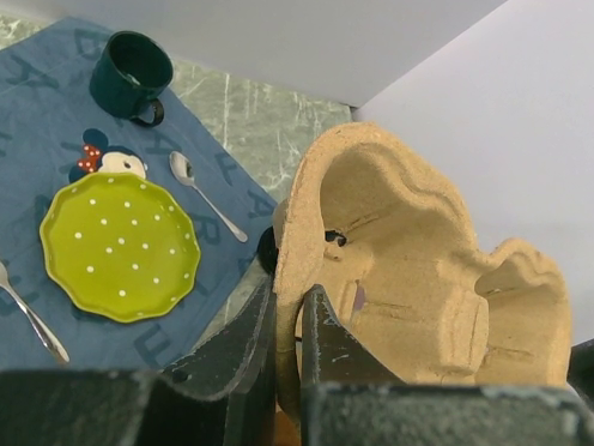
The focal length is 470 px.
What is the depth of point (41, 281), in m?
0.520
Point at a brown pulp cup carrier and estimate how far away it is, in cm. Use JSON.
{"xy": [412, 270], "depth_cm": 20.2}
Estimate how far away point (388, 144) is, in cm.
16.3
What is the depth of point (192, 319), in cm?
62.7
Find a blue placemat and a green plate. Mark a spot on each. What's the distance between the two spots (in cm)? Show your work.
Blue placemat: pixel (5, 149), depth ≈ 54.3 cm
Green plate: pixel (119, 245), depth ≈ 58.9 cm
Gap across the image ≈ 16.1 cm
Depth gap = 58.9 − 54.3 = 4.6 cm
Distance = √(gap across the image² + depth gap²) = √(16.1² + 4.6²) = 16.7 cm
